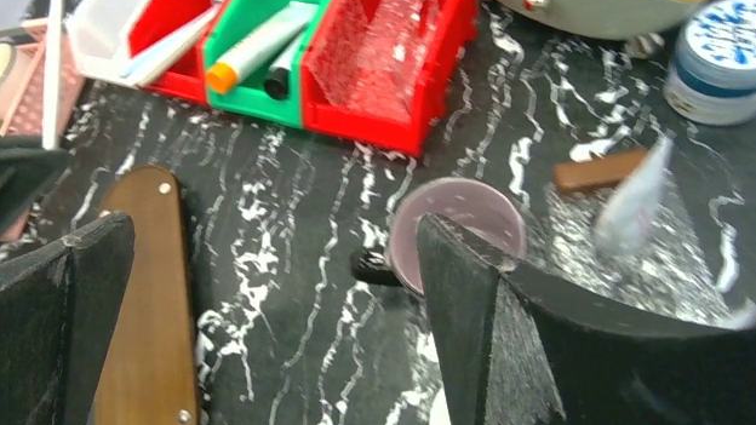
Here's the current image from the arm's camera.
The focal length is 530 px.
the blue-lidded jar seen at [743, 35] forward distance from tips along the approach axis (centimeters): 20.3
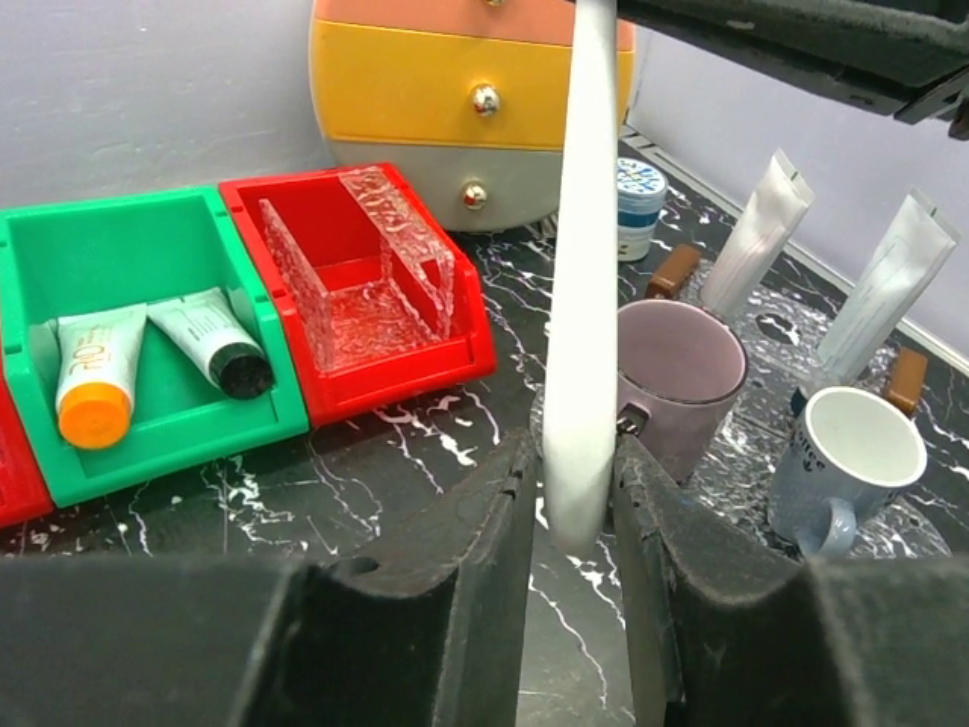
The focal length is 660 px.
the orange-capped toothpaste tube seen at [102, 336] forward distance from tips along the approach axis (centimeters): 16.4
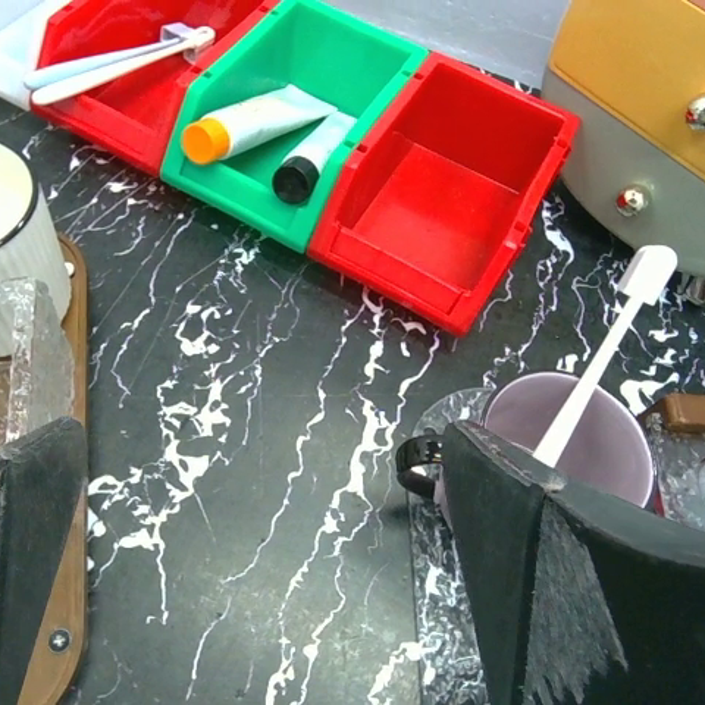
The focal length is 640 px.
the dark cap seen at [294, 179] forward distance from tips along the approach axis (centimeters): 27.3
